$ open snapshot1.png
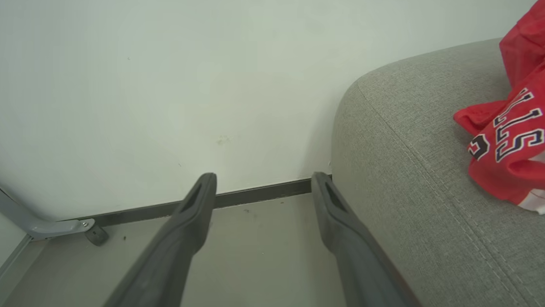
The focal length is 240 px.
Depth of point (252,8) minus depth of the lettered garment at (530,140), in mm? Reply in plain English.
With the lettered garment at (530,140) set to zero depth, point (252,8) sits at 279 millimeters.

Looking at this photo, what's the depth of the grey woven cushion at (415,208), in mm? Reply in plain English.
The picture puts the grey woven cushion at (415,208) at a depth of 204 millimeters.

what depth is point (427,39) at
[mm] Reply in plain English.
The depth at point (427,39) is 423 millimeters.

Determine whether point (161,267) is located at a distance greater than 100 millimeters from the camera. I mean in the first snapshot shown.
No.

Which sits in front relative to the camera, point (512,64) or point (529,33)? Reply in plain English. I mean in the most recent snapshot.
Between point (512,64) and point (529,33), the one closer to the camera is point (529,33).

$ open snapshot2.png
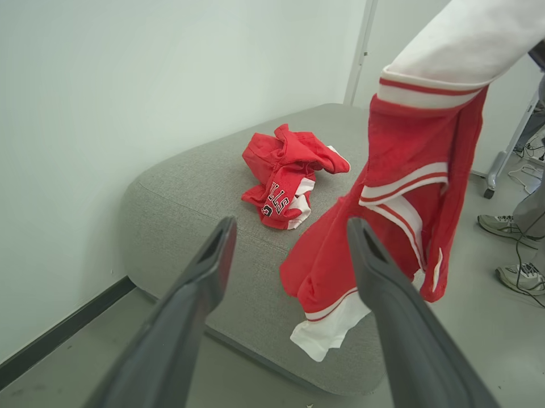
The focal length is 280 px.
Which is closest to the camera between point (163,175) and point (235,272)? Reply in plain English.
For point (163,175) versus point (235,272), closer to the camera is point (235,272).

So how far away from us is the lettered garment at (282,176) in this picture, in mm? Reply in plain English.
The camera is separated from the lettered garment at (282,176) by 403 millimeters.

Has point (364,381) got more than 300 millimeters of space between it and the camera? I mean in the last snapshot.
Yes.

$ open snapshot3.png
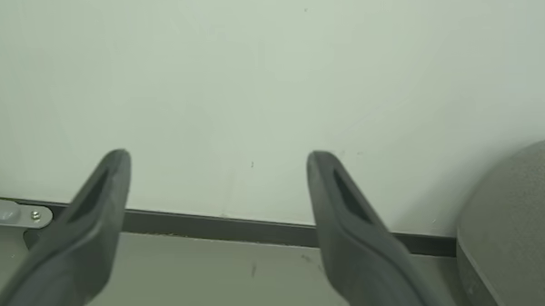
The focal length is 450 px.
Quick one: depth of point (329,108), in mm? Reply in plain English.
Point (329,108) lies at roughly 666 millimeters from the camera.

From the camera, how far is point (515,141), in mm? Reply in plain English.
The distance between the lens and point (515,141) is 751 millimeters.

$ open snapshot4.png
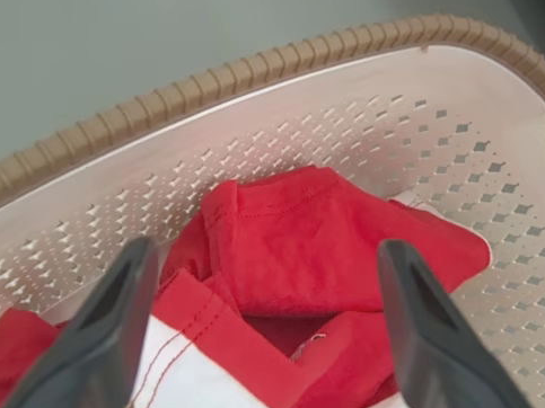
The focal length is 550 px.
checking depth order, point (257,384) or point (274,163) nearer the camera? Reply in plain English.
Comparing how far point (257,384) and point (274,163) are from the camera, the nearer is point (257,384).

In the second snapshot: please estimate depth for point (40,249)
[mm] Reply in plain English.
In camera coordinates, point (40,249) has a depth of 467 millimeters.

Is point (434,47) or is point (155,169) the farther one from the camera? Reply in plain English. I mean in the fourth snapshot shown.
Of point (434,47) and point (155,169), the one farther from the camera is point (434,47).

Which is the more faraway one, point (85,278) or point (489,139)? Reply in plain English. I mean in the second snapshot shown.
Between point (85,278) and point (489,139), the one lying at greater depth is point (489,139).

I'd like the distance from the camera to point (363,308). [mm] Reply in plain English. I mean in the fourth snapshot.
Point (363,308) sits 258 millimeters from the camera.

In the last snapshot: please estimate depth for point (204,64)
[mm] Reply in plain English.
Judging by eye, point (204,64) is 356 millimeters from the camera.

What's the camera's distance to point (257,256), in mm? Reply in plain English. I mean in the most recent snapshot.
Seen from the camera, point (257,256) lies at a depth of 246 millimeters.

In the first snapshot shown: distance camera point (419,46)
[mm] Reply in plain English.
The distance from the camera to point (419,46) is 429 millimeters.

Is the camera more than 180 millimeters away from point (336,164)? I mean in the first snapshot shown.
Yes.

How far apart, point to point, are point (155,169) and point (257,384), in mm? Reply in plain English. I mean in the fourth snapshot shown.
Point (155,169) and point (257,384) sit about 85 millimeters from each other.

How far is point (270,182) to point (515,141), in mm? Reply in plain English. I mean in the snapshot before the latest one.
distance from point (270,182) to point (515,141) is roughly 400 millimeters

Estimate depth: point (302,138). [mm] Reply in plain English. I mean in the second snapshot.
The distance from the camera to point (302,138) comes out to 468 millimeters.

